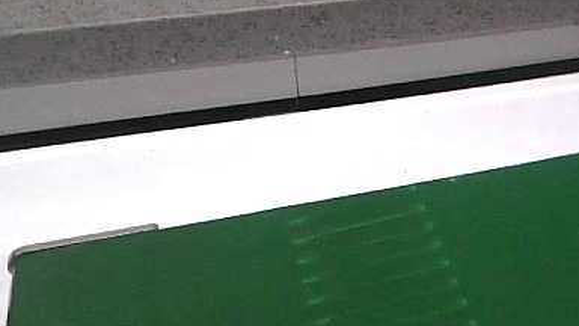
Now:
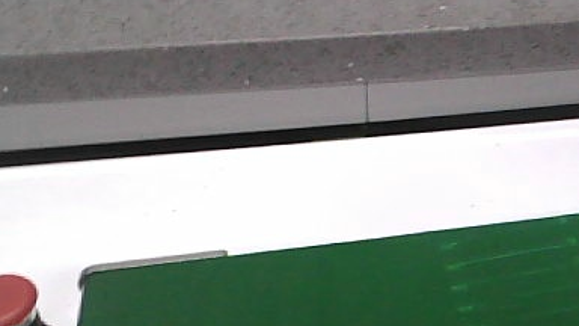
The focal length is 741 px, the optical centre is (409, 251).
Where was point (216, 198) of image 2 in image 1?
[149, 178]
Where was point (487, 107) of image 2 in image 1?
[417, 75]
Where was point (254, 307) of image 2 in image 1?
[187, 277]
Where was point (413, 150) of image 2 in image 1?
[346, 121]
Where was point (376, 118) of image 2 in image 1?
[306, 92]
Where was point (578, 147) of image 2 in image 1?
[507, 110]
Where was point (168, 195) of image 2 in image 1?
[99, 178]
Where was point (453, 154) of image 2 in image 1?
[385, 123]
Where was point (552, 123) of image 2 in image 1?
[482, 88]
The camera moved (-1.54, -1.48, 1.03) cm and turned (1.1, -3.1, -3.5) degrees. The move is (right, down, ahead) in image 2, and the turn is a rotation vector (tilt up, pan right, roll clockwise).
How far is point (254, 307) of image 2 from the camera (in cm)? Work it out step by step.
Same point in image 1: (187, 277)
Lens distortion: small
Without the rotation = (187, 277) rotated by (-1.1, 3.1, 3.5) degrees = (228, 279)
Disparity in y = 279 - 307 = -28 px
Pixels from centre = 279 - 251 = 28 px
Depth = (focal length · move down - pixels from centre · move ahead) / disparity = (741 · (-1.48) - 28 · 1.03) / (-28) = (-1096.68 - 28.84) / (-28) = -1125.52 / (-28) = 40.2 cm
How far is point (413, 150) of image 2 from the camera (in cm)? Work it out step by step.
Same point in image 1: (346, 121)
Lens distortion: small
Without the rotation = (346, 121) rotated by (-1.1, 3.1, 3.5) degrees = (394, 134)
Disparity in x = 394 - 413 = -19 px
Pixels from centre = 394 - 409 = -15 px
Depth = (focal length · move right - pixels from centre · move ahead) / disparity = (741 · (-1.54) - (-15) · 1.03) / (-19) = (-1141.14 - (-15.45)) / (-19) = -1125.69 / (-19) = 59.2 cm
